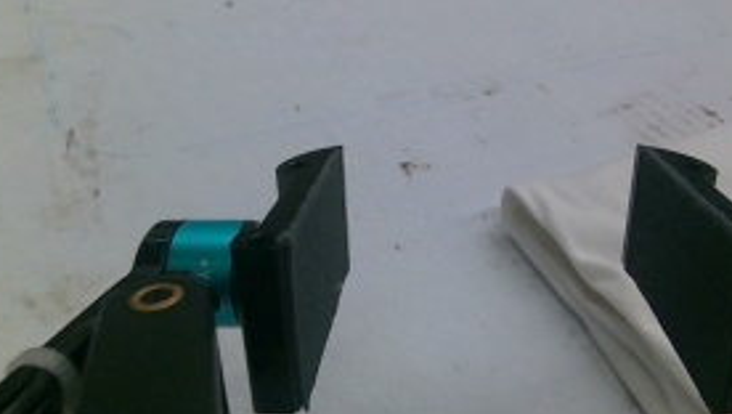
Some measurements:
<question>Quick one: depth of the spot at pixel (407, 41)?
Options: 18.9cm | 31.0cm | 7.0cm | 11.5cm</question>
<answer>31.0cm</answer>
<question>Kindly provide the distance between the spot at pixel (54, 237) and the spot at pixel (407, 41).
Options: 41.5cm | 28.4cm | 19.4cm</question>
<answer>19.4cm</answer>
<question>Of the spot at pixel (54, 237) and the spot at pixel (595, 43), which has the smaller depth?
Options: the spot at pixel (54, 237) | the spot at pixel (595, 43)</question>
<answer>the spot at pixel (54, 237)</answer>
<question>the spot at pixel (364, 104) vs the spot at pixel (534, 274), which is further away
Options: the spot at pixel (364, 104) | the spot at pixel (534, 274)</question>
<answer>the spot at pixel (364, 104)</answer>
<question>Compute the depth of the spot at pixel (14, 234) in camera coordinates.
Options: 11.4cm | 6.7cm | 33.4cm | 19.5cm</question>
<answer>19.5cm</answer>
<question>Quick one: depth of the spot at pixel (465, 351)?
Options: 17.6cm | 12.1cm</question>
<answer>17.6cm</answer>
